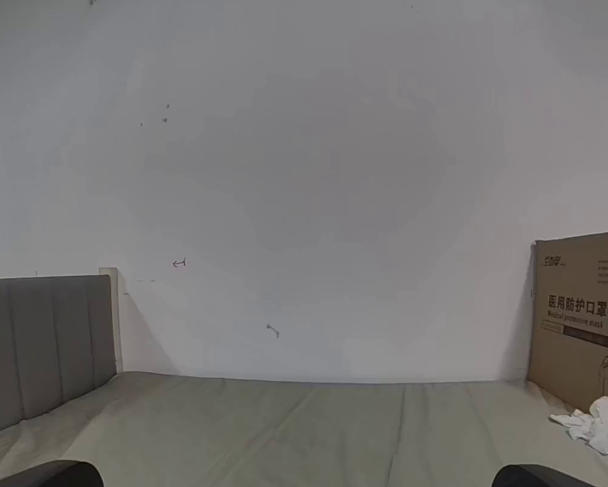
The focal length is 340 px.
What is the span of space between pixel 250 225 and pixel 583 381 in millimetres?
1141

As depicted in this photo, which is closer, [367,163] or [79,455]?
[79,455]

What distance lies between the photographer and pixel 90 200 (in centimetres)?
119.7

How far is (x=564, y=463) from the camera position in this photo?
43.6 centimetres

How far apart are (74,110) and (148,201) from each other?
640mm

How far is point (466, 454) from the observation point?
1.744 ft

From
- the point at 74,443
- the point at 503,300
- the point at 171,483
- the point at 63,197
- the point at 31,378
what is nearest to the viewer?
the point at 171,483

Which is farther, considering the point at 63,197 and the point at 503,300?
the point at 63,197

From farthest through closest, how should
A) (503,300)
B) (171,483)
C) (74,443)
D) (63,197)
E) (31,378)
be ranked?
1. (63,197)
2. (503,300)
3. (31,378)
4. (74,443)
5. (171,483)

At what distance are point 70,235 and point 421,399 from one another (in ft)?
4.630

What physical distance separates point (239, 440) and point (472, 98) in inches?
51.84

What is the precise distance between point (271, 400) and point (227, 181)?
72.5 cm

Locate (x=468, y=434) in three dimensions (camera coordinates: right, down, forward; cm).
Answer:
(37.0, 40.8, 62.0)

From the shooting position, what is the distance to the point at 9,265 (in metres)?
1.207

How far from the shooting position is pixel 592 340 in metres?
0.694

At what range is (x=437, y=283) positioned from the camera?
42.32 inches

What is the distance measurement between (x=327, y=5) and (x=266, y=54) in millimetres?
336

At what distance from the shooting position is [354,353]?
1.073 metres

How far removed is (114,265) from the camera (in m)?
1.165

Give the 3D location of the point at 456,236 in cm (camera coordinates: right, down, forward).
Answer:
(51.0, -3.7, 108.3)

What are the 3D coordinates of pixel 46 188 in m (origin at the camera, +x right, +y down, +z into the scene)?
(-1.109, -0.287, 1.223)

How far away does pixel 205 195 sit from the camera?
1.159m

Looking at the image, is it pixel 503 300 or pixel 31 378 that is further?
pixel 503 300
